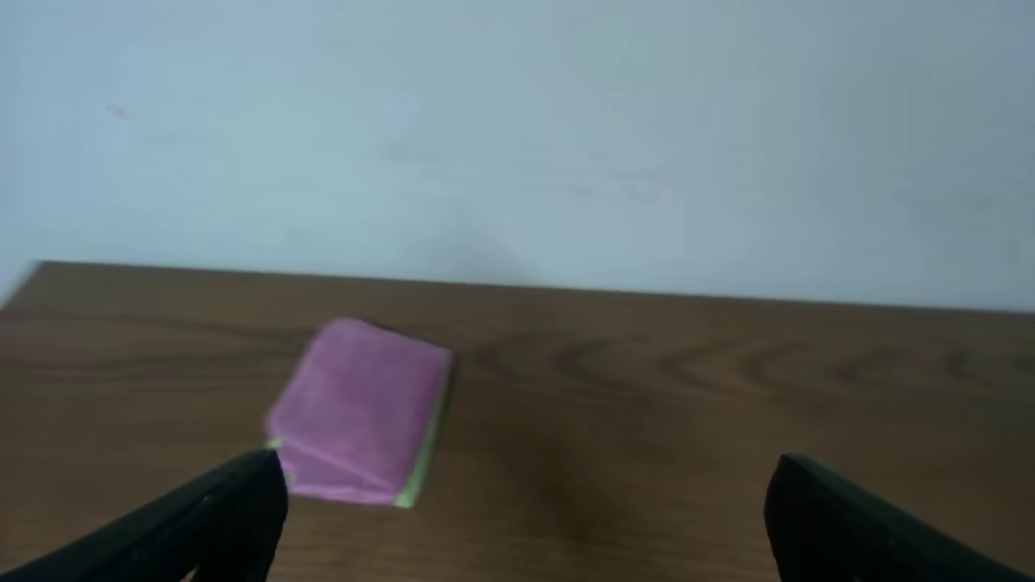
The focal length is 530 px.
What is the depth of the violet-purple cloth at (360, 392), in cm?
45.0
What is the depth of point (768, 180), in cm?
54.5
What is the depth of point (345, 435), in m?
0.41
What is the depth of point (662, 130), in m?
0.51
